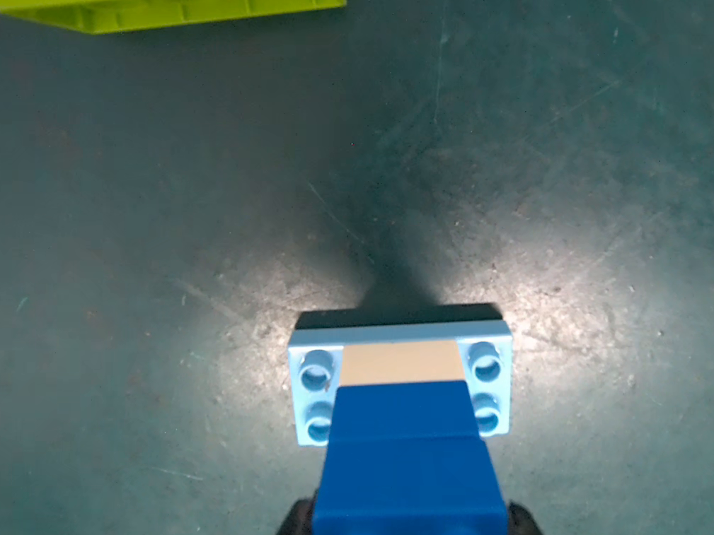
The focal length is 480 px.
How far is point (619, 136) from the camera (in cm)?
11.9
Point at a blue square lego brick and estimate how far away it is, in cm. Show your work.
Position in the image: (393, 410)
Edge pixels: (332, 414), (474, 409)
Size in the image = sqrt((474 - 332)**2 + (414 - 409)**2) = 142 px
True size ~ 2.9 cm
Distance from the camera = focal length * true size / size in the image = 480 * 2.9 / 142 = 9.8 cm
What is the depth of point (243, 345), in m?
0.134
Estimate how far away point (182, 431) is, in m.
0.142
